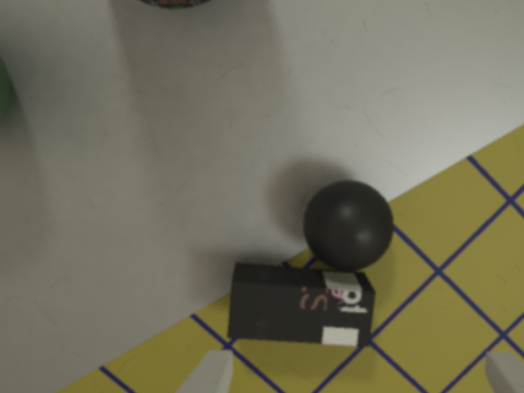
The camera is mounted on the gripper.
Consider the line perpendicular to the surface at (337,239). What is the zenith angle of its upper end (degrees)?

about 22 deg

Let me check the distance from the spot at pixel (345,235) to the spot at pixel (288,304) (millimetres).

about 41 millimeters

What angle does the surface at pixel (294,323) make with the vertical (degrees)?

about 90 deg

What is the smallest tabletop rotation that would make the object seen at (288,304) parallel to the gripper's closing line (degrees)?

about 6 deg

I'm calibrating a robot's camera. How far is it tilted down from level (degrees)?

about 80 deg

